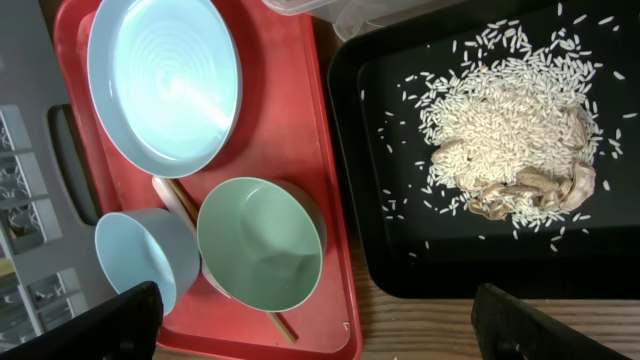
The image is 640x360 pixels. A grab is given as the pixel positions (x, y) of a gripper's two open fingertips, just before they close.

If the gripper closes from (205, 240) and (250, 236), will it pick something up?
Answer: Yes

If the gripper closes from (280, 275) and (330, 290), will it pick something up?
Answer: No

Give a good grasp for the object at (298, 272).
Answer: [[289, 259], [319, 305]]

